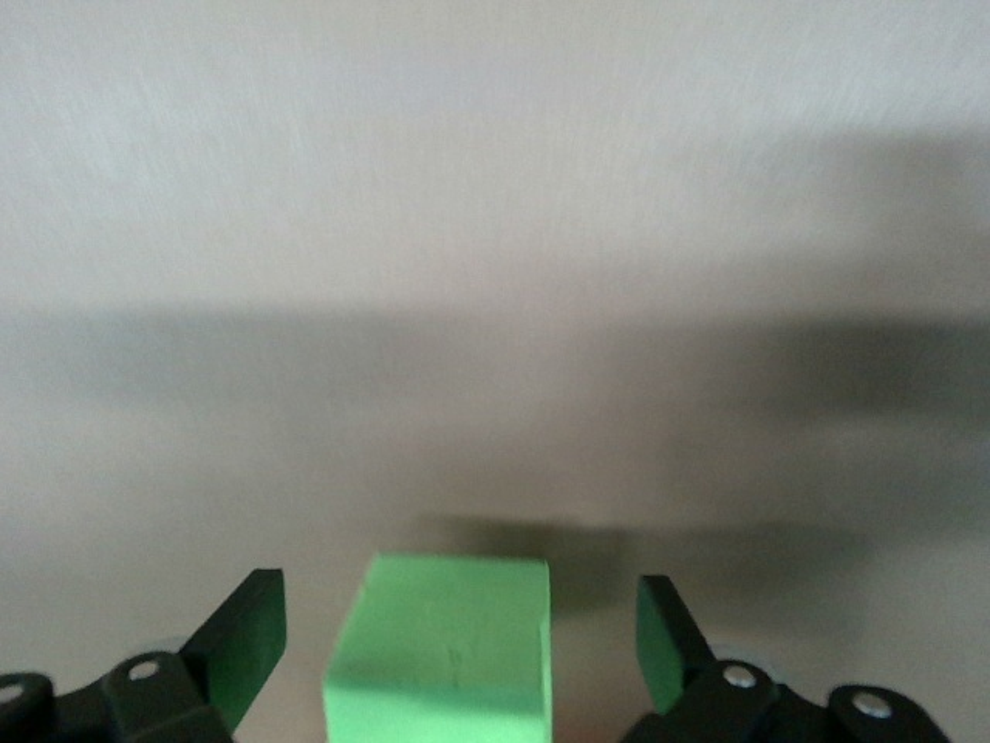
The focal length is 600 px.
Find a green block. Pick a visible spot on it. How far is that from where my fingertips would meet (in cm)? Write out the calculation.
Where the fingertips would meet: pixel (462, 604), depth ≈ 16.4 cm
Green block: pixel (441, 657), depth ≈ 15.3 cm
Forward = object depth − fingertip depth = 15.3 − 16.4 = -1.1 cm
Right of the fingertips ≈ -0.5 cm
Down from the fingertips ≈ 0.9 cm
Total distance = √(forward² + right² + down²) = √((-1.1)² + (-0.5)² + 0.9²) = 1.5 cm
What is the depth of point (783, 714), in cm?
10.0
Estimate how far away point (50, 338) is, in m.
0.193
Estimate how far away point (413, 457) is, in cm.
19.6
